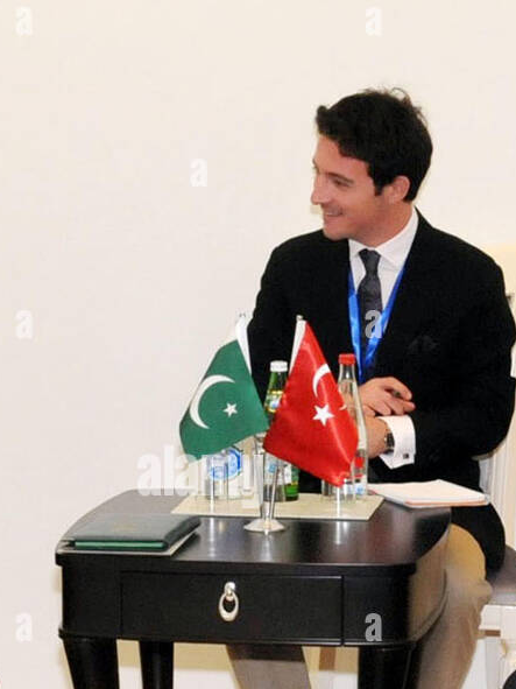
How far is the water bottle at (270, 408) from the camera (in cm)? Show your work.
Opposite edges: (274, 360), (286, 500)
Physical size ≈ 27.9 cm
Size in the image = √((286 - 274)² + (500 - 360)²) = 141 px
Focal length ≈ 1910 px
Distance = focal length · physical size / size in the image = 1910 · 27.9 / 141 = 377.9 cm
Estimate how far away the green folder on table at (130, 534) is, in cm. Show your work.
Opposite edges: (65, 534), (193, 534)
Physical size ≈ 22.3 cm
Size in the image = 193 - 65 = 128 px
Distance = focal length · physical size / size in the image = 1910 · 22.3 / 128 = 332.8 cm
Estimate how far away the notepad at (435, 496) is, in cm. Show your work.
Opposite edges: (378, 496), (483, 492)
Physical size ≈ 21.1 cm
Size in the image = √((483 - 378)² + (496 - 492)²) = 105 px
Distance = focal length · physical size / size in the image = 1910 · 21.1 / 105 = 383.8 cm
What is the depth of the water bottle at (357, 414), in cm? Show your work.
Opposite edges: (351, 353), (354, 496)
Physical size ≈ 28.0 cm
Size in the image = √((354 - 351)² + (496 - 353)²) = 143 px
Distance = focal length · physical size / size in the image = 1910 · 28.0 / 143 = 374.0 cm
